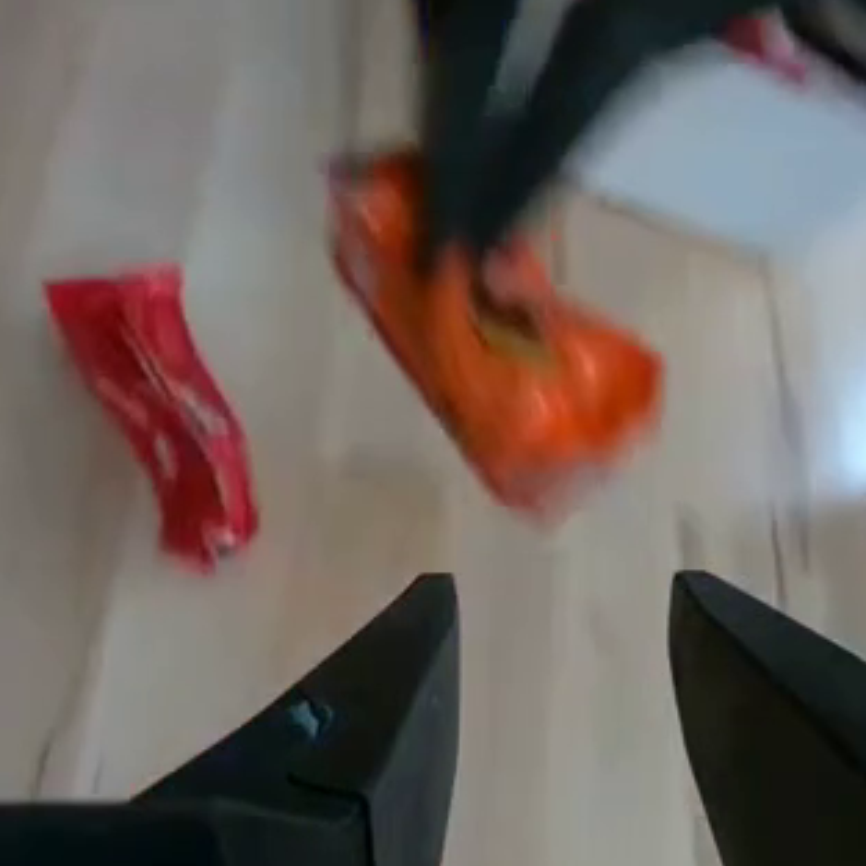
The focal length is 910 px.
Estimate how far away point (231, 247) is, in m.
0.282
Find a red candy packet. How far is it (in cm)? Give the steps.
Position in the image: (114, 311)
Edges: (109, 277), (219, 558)
Size in pixels = sqrt((219 - 109)**2 + (558 - 277)**2) = 302 px
Physical size ~ 8.2 cm
Distance = focal length * physical size / size in pixels = 910 * 8.2 / 302 = 24.7 cm
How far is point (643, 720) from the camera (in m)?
0.283
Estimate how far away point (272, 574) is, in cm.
24.9
